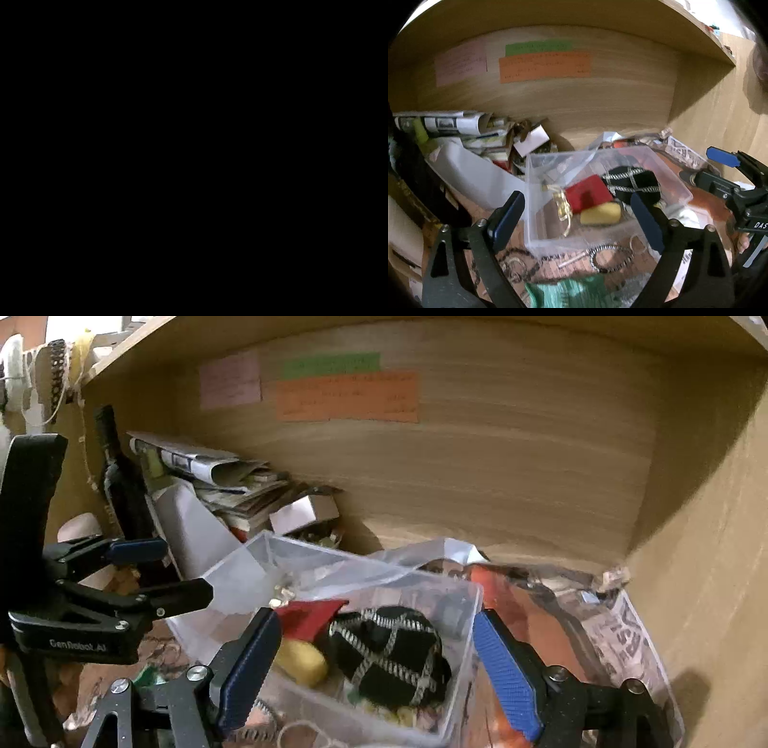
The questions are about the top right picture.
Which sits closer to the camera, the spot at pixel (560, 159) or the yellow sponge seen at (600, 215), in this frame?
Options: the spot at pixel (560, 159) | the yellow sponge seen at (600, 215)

the yellow sponge seen at (600, 215)

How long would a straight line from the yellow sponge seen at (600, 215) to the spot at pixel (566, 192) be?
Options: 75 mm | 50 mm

75 mm

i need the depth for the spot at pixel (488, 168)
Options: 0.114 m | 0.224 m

0.224 m

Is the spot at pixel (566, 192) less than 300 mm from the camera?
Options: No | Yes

Yes

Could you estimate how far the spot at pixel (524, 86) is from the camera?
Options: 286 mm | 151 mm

286 mm

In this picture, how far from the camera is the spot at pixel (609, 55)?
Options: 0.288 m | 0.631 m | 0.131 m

0.288 m

